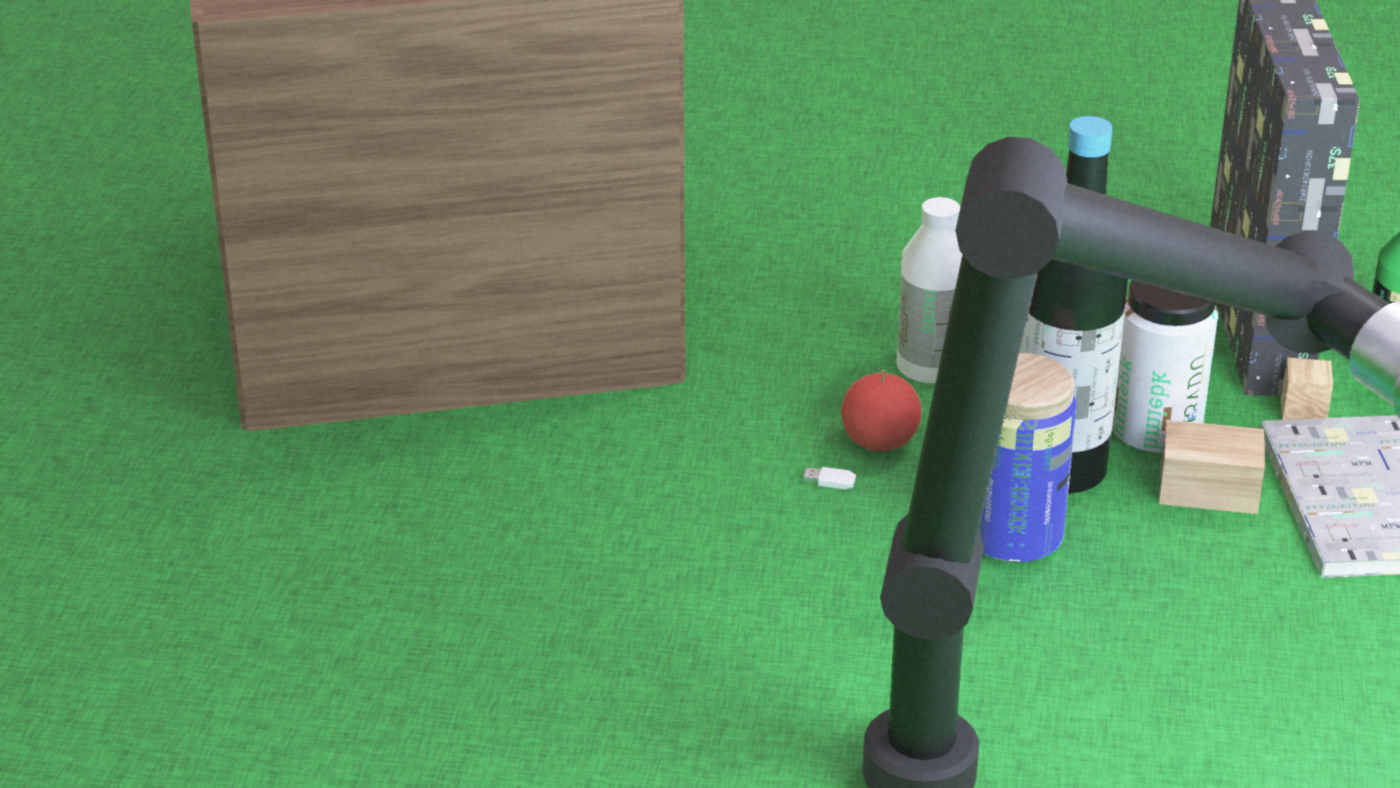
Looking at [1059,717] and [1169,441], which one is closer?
[1059,717]

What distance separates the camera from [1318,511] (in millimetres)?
1946

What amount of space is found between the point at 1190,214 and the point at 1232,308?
0.215 metres

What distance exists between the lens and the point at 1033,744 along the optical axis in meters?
1.752

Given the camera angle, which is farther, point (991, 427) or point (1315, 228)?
point (1315, 228)

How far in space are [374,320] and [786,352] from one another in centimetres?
35.4

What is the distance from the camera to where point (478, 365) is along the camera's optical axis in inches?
81.41

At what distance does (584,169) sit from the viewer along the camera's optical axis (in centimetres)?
198.7

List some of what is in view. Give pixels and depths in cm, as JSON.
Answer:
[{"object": "box", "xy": [1280, 155], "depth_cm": 197.5}]

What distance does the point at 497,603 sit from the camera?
6.164 ft

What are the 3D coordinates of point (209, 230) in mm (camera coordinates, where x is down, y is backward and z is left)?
(-148, -2321, 443)

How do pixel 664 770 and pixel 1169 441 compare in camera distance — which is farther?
pixel 1169 441

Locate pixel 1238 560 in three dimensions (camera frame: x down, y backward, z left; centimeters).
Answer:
(12.4, -192.0, -40.2)

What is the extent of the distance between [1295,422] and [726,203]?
1.916 feet

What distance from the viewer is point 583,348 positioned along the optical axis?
2.078 metres

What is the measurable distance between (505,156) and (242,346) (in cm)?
25.9

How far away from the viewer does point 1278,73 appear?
6.503 ft

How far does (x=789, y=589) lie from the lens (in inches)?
74.49
